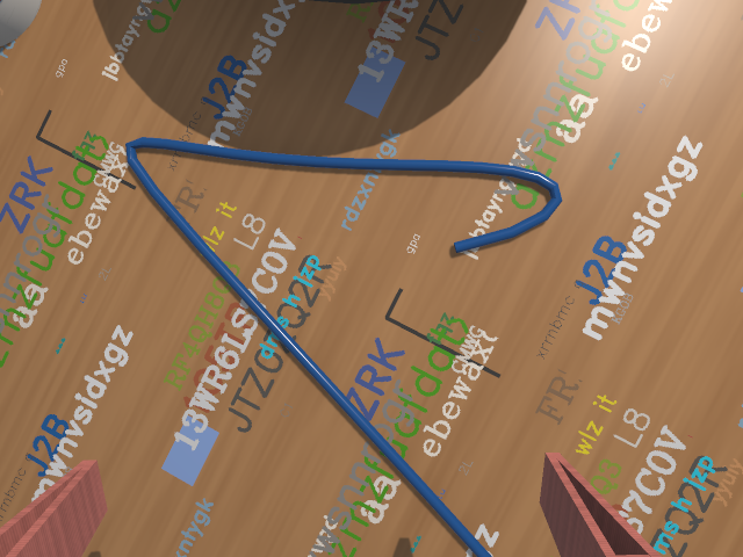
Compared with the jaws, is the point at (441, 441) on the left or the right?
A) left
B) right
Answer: B
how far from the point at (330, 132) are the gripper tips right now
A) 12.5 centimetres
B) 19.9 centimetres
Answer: A
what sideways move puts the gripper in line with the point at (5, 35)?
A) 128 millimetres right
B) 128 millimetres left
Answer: B
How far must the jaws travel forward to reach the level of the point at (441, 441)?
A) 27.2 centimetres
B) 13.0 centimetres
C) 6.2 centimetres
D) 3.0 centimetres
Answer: C
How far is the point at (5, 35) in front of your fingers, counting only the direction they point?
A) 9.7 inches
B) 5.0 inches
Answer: B
